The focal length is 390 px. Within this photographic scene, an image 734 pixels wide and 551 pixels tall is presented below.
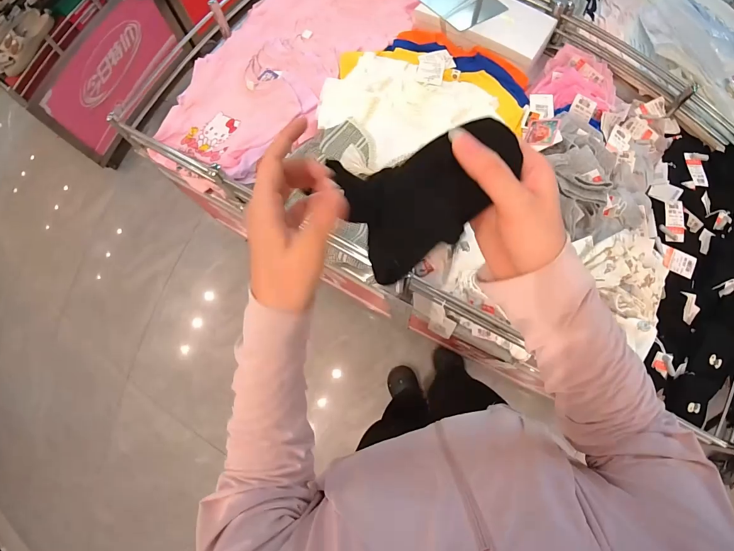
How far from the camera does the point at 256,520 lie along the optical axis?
27.2cm

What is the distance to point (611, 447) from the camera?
0.861 feet

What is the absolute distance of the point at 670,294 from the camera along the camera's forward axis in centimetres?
59.7

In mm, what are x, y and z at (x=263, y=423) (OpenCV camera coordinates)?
(-92, 124, 306)

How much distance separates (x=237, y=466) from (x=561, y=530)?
0.28 meters

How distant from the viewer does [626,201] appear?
24.73 inches

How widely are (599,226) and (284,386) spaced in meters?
0.63

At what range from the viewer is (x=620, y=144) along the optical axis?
67.2 cm

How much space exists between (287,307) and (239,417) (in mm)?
125

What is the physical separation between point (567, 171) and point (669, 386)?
0.48m

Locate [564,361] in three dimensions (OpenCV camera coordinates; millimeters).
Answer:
(146, 65, 258)

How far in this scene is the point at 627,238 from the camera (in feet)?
1.99

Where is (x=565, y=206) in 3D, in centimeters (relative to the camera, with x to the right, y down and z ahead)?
(34.2, -12.3, 60.6)

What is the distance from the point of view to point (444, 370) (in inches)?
52.58

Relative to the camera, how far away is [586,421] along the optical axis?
0.900 ft

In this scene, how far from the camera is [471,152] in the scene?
0.692 ft

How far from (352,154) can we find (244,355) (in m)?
0.50

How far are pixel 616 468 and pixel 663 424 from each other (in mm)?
61
